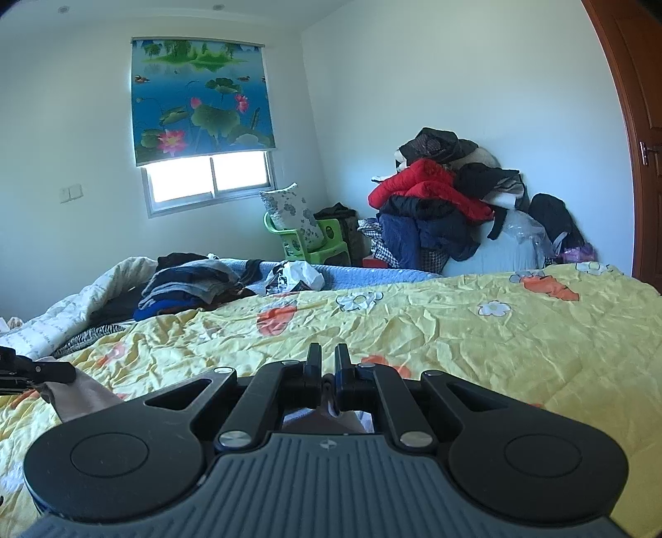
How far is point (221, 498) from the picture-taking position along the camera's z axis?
3.9cm

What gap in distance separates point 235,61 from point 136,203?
154.9 centimetres

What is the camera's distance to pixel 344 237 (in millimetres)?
2520

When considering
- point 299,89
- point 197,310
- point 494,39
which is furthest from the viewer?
point 299,89

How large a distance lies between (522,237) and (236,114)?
2.316m

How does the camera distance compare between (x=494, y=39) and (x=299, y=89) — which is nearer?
(x=494, y=39)

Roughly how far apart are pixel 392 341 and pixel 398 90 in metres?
2.299

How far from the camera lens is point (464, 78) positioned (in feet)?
5.452

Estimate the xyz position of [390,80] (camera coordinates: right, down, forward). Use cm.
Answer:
(52.1, -159.3, 208.9)

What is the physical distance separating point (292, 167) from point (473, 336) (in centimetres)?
259.7

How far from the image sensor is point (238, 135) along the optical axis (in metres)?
2.322

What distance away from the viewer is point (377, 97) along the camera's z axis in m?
2.229

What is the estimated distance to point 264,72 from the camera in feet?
7.858

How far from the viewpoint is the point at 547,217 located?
144.1cm

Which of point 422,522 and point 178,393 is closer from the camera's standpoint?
point 422,522

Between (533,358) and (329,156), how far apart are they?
2.797m

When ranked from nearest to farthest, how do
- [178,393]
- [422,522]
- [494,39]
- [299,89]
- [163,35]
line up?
[422,522]
[178,393]
[494,39]
[163,35]
[299,89]

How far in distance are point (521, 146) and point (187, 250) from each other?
8.001 feet

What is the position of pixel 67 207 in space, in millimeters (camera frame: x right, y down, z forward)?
(-1750, -468, 1495)

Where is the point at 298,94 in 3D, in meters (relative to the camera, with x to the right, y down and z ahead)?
(-0.274, -1.831, 2.695)

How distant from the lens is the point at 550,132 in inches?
54.40

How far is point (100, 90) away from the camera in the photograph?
149.8cm

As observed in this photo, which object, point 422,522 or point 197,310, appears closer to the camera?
point 422,522
